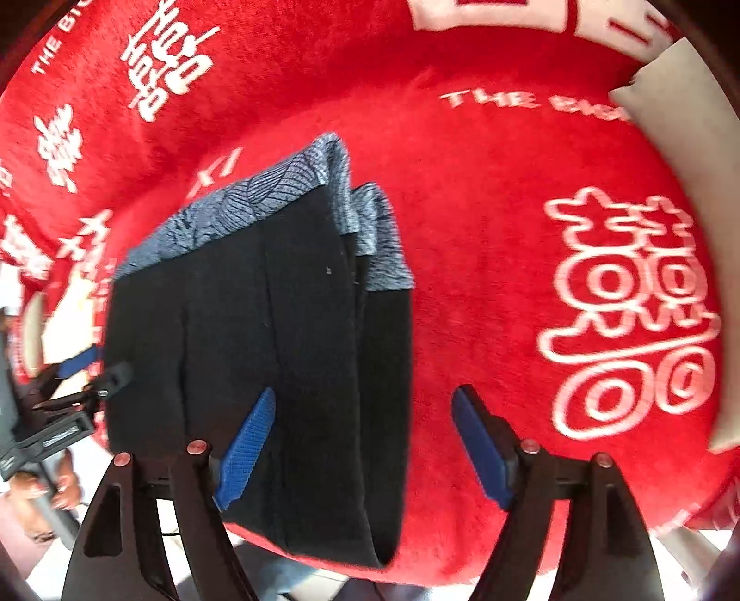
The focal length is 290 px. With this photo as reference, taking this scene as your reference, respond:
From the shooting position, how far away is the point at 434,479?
0.15m

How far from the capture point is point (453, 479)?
0.473ft

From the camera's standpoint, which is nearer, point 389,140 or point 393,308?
point 393,308

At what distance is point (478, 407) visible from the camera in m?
0.09

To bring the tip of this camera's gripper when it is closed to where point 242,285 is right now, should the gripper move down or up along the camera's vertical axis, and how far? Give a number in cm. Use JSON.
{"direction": "up", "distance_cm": 5.1}

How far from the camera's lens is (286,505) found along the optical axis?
0.347 ft

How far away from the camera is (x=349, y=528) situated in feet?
0.32

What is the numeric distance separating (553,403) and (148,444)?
0.858 ft

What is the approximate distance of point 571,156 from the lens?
6.04 inches

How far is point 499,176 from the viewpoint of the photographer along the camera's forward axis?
0.561 ft

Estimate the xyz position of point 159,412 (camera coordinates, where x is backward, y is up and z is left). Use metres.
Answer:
(-0.143, -0.064, 0.132)

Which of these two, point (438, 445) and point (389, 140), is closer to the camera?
point (438, 445)

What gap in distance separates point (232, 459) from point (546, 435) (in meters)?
0.16

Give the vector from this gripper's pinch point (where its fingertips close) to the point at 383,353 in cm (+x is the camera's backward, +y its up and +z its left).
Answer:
(-0.1, 1.8, -0.8)

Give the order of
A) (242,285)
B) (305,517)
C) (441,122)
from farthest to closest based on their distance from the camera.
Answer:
(441,122)
(242,285)
(305,517)

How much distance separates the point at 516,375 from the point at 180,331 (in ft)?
0.65

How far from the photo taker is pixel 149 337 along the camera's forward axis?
15.7 cm

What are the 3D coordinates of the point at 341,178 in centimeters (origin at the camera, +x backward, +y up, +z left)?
(-12.0, 6.2, 1.0)

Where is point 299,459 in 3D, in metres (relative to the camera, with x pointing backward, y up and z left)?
(-0.110, -0.063, 0.027)

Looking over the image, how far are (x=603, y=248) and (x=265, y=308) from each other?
0.680 ft

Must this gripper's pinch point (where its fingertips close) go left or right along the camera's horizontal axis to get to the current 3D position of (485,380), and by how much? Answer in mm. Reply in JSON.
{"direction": "right", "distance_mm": 69}

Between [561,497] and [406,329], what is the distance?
0.322 ft

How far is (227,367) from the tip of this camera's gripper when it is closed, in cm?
7.0

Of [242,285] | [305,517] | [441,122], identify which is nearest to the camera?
[305,517]

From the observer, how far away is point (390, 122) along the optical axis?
0.715ft

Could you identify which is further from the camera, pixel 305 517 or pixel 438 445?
pixel 438 445
